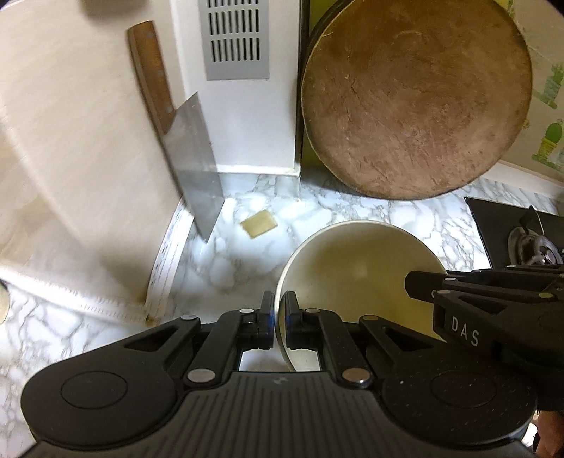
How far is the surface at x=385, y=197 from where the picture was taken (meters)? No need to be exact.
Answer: about 0.42 m
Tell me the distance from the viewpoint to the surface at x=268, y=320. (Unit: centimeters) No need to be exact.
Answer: about 11 cm
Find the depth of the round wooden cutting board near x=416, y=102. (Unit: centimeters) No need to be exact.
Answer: about 27 cm
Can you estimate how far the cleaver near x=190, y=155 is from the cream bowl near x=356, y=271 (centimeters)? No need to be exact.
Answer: about 23 cm
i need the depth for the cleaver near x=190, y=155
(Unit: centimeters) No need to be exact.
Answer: about 29 cm
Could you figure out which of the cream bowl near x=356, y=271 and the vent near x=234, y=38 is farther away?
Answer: the vent
